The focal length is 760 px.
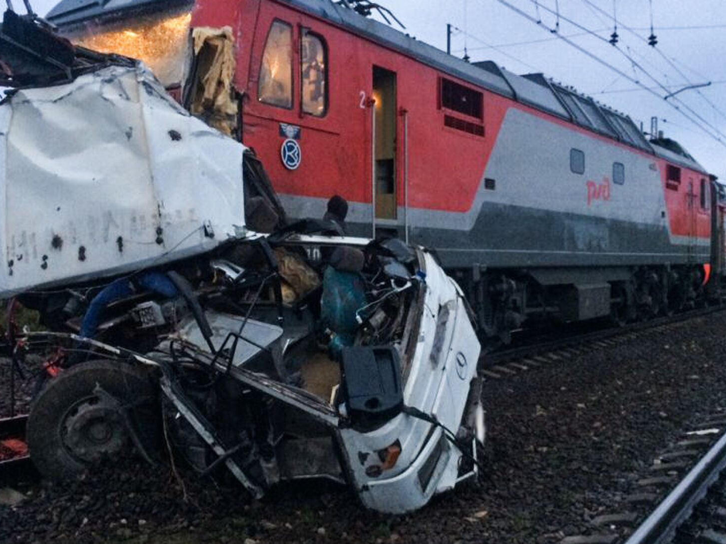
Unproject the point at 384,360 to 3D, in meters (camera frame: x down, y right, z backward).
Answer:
(0.45, 0.11, -3.87)

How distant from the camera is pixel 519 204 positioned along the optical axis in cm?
936

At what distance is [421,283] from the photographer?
14.9 feet

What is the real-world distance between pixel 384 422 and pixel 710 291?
56.8 feet

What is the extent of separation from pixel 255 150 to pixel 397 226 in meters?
2.05

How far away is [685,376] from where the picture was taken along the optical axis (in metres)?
8.63

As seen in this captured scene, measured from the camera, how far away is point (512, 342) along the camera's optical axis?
11256 millimetres

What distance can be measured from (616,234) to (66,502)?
10081 mm

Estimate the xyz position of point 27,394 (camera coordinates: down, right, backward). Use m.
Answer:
(1.14, -3.12, -7.12)

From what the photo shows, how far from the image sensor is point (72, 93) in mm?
4603

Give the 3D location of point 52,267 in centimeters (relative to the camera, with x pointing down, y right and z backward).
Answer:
(-3, -182, -447)

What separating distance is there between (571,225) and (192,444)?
7619 mm

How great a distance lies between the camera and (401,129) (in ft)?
24.1

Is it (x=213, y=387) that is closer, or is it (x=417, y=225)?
(x=213, y=387)

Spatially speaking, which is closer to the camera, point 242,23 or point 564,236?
point 242,23

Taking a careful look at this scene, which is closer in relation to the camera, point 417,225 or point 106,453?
point 106,453

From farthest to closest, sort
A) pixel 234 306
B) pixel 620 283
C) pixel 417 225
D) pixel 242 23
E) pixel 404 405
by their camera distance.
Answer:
pixel 620 283, pixel 417 225, pixel 242 23, pixel 234 306, pixel 404 405

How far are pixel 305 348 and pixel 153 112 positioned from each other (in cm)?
171

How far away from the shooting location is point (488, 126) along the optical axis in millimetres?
8773

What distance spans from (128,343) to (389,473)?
190 cm

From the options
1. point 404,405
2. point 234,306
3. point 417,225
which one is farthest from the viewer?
point 417,225

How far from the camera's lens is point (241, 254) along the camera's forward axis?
4.53 metres

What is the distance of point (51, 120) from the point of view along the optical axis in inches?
181
